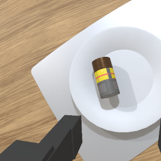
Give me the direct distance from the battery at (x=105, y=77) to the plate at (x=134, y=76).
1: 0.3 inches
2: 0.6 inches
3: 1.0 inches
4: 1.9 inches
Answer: 4
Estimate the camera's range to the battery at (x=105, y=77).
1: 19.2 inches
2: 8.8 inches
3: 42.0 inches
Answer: 2
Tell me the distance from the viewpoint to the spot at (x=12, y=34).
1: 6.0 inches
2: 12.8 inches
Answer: 2
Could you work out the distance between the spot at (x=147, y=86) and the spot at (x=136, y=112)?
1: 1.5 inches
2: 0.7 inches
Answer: 1
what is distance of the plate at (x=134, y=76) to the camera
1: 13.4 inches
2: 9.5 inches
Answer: 2
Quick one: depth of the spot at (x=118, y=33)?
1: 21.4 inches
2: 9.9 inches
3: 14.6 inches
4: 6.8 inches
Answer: 2
